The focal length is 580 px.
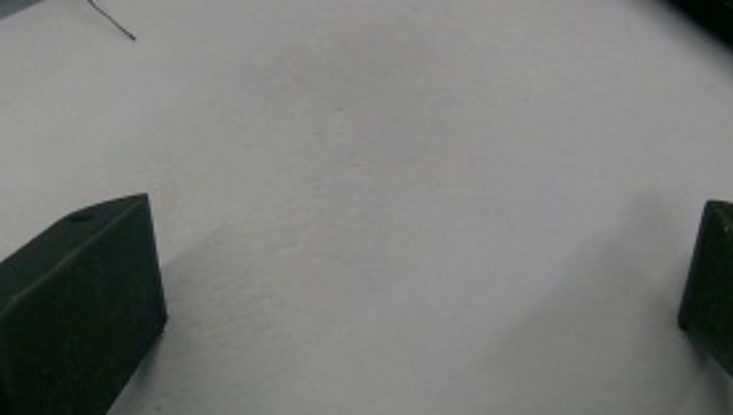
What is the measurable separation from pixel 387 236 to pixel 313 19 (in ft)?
0.180

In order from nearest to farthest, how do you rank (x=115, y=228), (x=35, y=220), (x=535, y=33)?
(x=115, y=228), (x=35, y=220), (x=535, y=33)

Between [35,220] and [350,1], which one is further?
[350,1]

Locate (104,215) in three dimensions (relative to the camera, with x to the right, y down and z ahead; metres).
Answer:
(-0.036, 0.001, 0.081)

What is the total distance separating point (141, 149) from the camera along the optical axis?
0.115 meters

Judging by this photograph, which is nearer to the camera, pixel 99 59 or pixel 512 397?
pixel 512 397

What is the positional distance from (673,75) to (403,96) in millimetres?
59

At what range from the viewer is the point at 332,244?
0.105 meters

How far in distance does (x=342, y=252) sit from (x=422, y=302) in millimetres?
17

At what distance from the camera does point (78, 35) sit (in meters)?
0.128

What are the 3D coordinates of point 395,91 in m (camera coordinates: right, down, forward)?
(0.006, -0.024, 0.121)

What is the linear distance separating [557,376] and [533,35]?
0.246 feet

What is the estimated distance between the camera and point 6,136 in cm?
11.6

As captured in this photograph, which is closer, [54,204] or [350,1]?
[54,204]

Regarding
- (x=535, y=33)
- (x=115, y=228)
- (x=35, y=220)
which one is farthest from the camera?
(x=535, y=33)

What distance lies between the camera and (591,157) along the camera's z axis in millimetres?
114

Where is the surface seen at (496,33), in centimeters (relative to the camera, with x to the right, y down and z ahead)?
(2.9, -3.9, 12.8)

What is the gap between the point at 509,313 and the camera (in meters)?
0.099

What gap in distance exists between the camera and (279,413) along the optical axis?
91 mm

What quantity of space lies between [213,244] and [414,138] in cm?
4.4

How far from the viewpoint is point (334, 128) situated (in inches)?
4.59

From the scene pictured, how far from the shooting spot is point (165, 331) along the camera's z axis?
9.8 cm

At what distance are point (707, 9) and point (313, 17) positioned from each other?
9.0 cm
